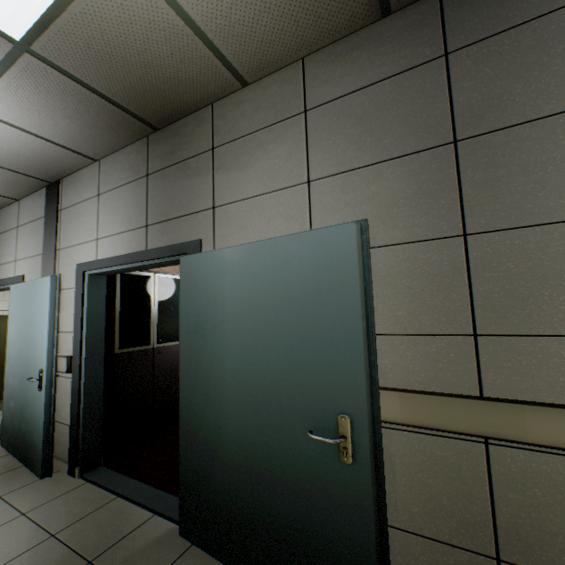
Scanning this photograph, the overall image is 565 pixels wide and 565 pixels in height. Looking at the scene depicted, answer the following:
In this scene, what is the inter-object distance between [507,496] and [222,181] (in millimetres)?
2456

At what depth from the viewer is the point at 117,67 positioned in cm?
193

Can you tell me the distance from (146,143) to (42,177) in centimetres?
175

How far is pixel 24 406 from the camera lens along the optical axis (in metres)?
3.20

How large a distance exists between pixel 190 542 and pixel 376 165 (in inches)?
110

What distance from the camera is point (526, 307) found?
4.19ft

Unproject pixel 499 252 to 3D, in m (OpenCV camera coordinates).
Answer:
(1.02, -0.14, 1.34)

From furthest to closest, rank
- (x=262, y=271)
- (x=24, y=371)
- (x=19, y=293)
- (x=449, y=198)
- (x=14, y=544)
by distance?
(x=19, y=293) > (x=24, y=371) > (x=14, y=544) > (x=262, y=271) > (x=449, y=198)

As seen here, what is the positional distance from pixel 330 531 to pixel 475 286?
4.62 ft

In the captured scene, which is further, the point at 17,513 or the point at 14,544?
the point at 17,513

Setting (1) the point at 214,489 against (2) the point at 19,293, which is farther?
(2) the point at 19,293

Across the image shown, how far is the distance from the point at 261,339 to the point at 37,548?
2214 mm

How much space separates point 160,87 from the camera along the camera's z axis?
2.12 metres

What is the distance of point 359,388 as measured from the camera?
139cm

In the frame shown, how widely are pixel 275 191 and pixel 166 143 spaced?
133cm

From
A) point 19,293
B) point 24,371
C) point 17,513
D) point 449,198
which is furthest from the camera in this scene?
point 19,293

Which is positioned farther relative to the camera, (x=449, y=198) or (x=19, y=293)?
(x=19, y=293)

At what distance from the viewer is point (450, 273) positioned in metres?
1.43

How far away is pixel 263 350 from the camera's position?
1.73 m

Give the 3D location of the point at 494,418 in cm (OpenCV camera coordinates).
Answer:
(94, 60, 127)

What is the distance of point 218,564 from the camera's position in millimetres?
1834

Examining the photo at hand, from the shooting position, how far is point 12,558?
1927 millimetres

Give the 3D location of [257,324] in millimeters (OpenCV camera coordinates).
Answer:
(-152, 264, 1766)
